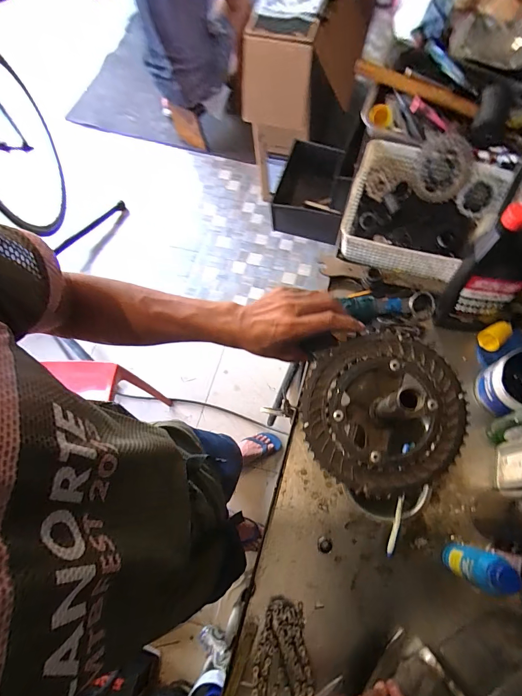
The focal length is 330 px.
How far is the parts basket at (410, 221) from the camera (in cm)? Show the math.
Opposite edges: (354, 176), (492, 223)
Actual size ~ 30.1 cm
Apparent size = sqrt((492 - 354)**2 + (223 - 176)**2) = 146 px
Distance from the camera = focal length * actual size / apparent size = 330 * 30.1 / 146 = 68.0 cm
